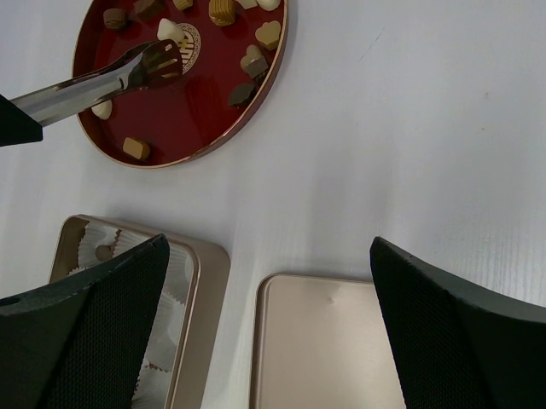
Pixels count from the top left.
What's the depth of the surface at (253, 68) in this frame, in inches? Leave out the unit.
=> 13.3
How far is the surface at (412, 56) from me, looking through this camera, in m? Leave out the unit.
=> 0.299
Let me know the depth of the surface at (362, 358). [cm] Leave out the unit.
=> 28.1
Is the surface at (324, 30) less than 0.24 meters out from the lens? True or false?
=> false
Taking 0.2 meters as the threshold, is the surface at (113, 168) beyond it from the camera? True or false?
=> true
